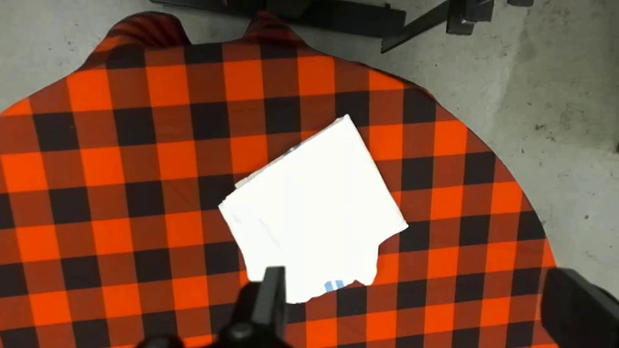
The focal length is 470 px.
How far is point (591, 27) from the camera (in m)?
1.343
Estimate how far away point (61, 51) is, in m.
1.222
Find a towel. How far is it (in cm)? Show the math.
Position in the image: (311, 212)
Edges: (244, 260), (384, 185)
Size in the image = √((384 - 244)² + (260 - 185)²) = 159 px
Physical size ≈ 19.5 cm
Distance from the camera = focal length · physical size / size in the image = 470 · 19.5 / 159 = 57.6 cm
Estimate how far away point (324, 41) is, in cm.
125.7
